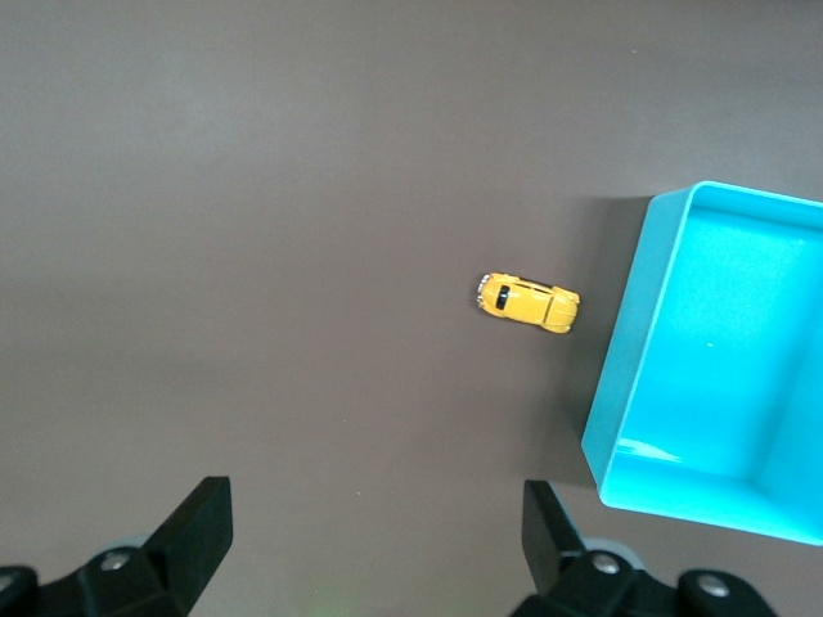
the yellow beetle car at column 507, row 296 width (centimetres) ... 4.3
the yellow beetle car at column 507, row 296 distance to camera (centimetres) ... 51.1
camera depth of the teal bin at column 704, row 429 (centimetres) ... 57.2
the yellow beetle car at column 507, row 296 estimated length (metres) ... 0.105
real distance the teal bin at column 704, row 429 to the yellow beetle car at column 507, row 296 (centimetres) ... 29.2
